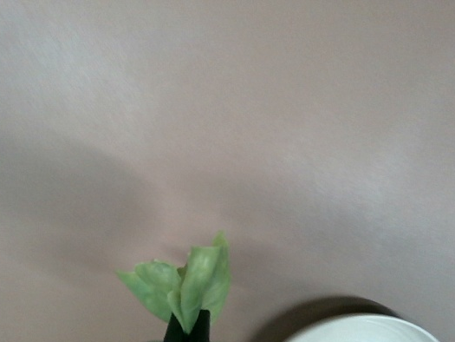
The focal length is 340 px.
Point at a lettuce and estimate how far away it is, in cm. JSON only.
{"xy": [169, 290], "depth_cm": 16.3}
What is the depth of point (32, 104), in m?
0.25
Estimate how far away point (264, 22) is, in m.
0.25
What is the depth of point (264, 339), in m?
0.31
